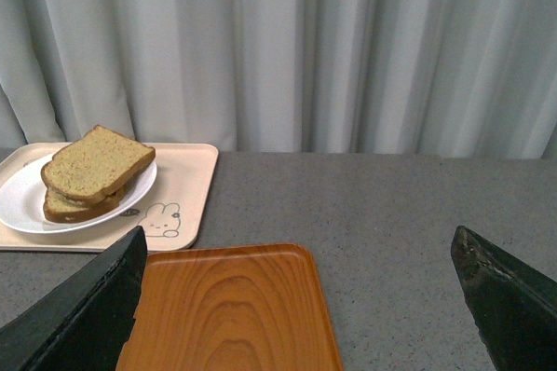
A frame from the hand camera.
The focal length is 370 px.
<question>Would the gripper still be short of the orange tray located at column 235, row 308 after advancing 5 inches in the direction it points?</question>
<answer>yes</answer>
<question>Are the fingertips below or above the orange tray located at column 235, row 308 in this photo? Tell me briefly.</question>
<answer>In the photo, the fingertips are above the orange tray located at column 235, row 308.</answer>
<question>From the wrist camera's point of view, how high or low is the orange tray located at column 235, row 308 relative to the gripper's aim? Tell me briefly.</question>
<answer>Estimate: 11.1 inches down.</answer>
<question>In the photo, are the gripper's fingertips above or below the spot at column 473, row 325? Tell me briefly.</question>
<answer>The gripper's fingertips appear above the spot at column 473, row 325 in the photo.</answer>
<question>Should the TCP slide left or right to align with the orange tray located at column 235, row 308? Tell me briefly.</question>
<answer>Easy: left.</answer>
